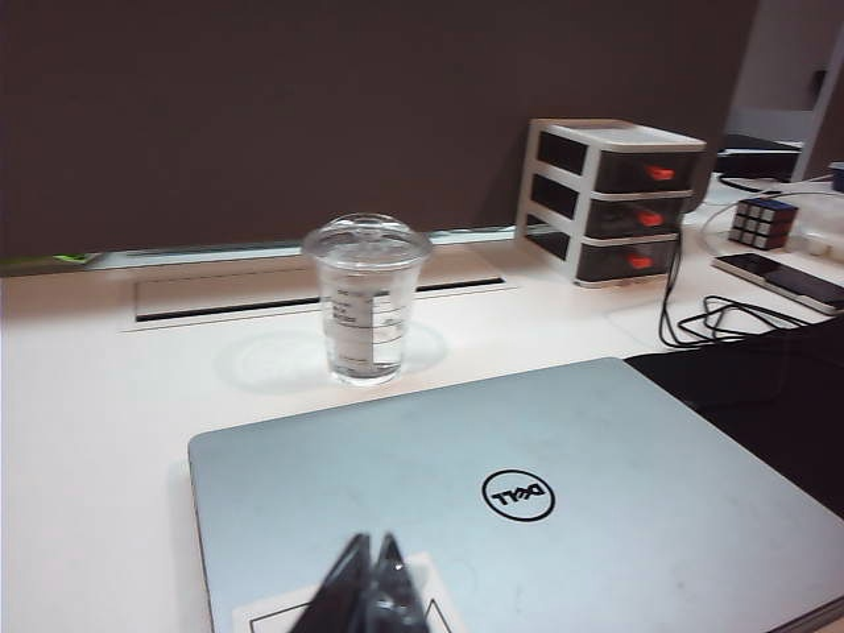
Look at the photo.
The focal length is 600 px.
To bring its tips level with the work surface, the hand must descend 6.7 in.
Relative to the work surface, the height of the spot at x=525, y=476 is 0.8 in.
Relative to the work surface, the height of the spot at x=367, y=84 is 7.5 in.
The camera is 9.7 in above the work surface.
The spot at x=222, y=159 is 4.4 in above the work surface.
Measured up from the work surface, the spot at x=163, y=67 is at 7.8 in.
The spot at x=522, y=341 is 0.0 in above the work surface.
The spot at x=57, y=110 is 6.3 in above the work surface.
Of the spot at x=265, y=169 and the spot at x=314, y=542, the spot at x=314, y=542 is lower.
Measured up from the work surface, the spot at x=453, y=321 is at 0.0 in.
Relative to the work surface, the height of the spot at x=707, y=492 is 0.7 in.
